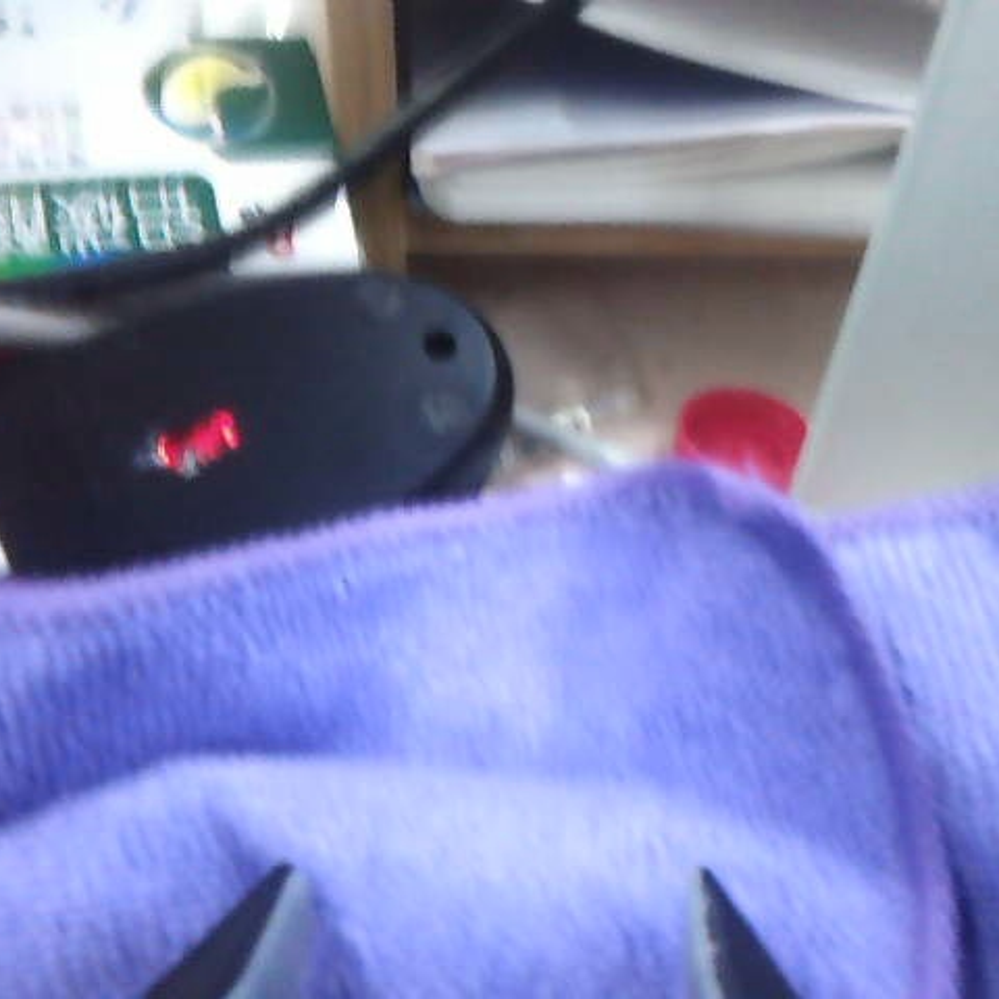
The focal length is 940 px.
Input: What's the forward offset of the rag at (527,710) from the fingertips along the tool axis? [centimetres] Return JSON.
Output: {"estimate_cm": 3.4}
